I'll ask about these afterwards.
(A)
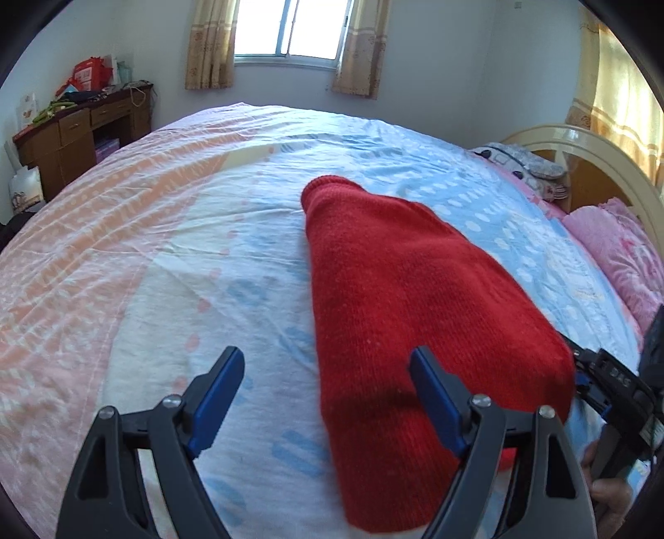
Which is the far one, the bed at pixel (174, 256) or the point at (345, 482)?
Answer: The bed at pixel (174, 256)
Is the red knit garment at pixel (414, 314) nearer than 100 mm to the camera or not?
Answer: No
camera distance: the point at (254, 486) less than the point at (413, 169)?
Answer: Yes
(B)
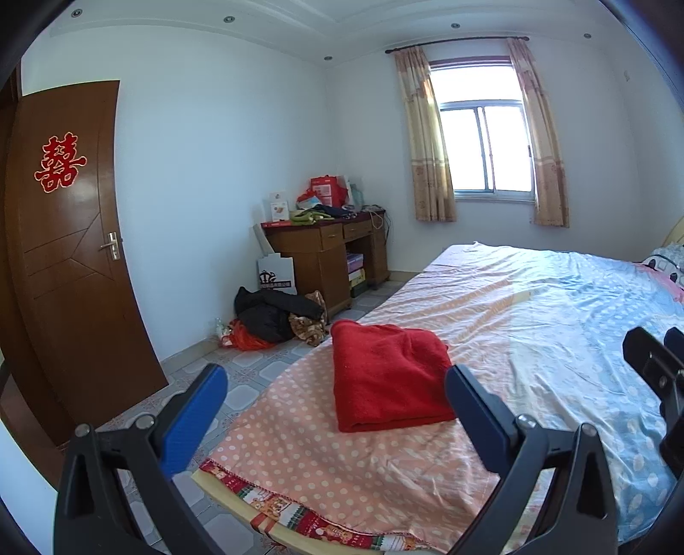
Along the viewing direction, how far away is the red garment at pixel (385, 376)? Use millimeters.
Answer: 375 mm
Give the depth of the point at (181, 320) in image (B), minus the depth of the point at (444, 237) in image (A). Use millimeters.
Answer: 1415 mm
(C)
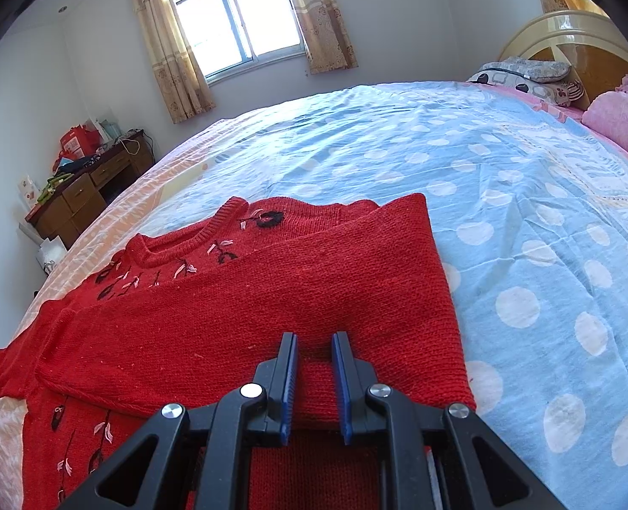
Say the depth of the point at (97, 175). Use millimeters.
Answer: 1314 mm
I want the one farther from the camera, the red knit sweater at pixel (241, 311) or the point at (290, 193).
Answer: The point at (290, 193)
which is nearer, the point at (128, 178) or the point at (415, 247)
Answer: The point at (415, 247)
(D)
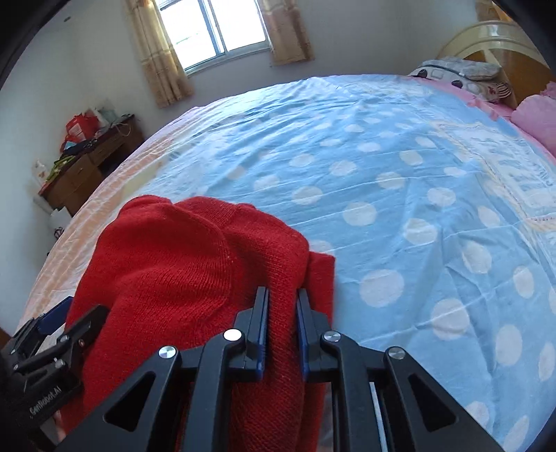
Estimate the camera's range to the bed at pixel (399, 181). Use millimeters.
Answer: 186 mm
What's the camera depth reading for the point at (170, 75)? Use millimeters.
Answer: 1339 mm
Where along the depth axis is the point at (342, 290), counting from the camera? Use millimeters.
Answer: 133 mm
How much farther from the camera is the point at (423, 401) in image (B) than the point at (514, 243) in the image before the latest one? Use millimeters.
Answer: 191 mm
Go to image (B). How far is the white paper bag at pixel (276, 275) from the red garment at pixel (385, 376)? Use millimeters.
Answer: 1789 mm
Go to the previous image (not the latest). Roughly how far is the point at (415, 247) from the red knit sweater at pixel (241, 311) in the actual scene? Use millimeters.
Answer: 106 mm
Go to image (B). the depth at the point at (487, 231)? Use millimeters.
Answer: 2125 mm
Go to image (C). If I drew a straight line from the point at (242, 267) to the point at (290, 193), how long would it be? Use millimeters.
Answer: 122 mm
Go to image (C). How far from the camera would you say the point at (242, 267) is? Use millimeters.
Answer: 175 mm
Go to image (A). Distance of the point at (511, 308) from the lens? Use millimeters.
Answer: 141 mm
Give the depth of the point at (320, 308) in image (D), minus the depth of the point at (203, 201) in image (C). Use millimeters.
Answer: -211 mm
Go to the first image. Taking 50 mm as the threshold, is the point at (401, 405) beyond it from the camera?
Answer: Yes
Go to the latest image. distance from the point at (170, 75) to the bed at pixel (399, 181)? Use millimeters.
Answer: 2165 mm
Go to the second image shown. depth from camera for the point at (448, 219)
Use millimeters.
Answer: 2256 mm
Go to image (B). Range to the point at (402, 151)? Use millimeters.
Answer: 2351 mm
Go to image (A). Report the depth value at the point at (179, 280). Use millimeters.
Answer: 189 mm
